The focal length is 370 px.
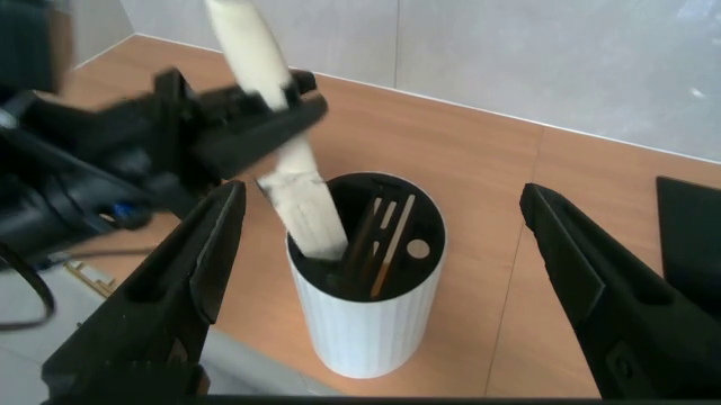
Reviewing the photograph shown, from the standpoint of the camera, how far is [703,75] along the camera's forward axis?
0.589 metres

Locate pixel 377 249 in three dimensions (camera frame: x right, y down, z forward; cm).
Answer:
(1.7, 4.4, 33.4)

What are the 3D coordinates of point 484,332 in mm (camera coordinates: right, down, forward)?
(166, 175, 485)

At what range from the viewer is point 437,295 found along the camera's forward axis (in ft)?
1.708

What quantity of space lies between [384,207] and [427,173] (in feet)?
1.117

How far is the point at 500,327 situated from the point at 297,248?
1.041ft

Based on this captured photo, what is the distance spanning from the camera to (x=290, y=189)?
10.72 inches

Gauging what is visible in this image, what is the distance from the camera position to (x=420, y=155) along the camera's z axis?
720 mm

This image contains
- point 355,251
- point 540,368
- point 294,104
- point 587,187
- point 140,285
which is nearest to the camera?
point 140,285

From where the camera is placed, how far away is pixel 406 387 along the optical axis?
0.444 meters

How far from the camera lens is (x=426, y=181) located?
2.178 feet

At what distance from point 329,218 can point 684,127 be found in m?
0.715

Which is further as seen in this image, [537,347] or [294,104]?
[537,347]

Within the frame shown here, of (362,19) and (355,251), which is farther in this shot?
(362,19)

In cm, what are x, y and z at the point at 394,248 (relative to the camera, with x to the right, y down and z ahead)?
(3.2, 4.3, 33.4)

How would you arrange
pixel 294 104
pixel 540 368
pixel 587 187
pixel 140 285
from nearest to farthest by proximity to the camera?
pixel 140 285 → pixel 294 104 → pixel 540 368 → pixel 587 187

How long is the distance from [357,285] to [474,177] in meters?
0.430

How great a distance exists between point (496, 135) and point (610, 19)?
256 millimetres

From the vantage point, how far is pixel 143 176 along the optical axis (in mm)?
212

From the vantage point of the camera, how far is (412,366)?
1.508 feet

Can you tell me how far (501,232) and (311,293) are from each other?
381mm

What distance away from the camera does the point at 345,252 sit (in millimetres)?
334

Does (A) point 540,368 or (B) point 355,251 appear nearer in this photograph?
(B) point 355,251
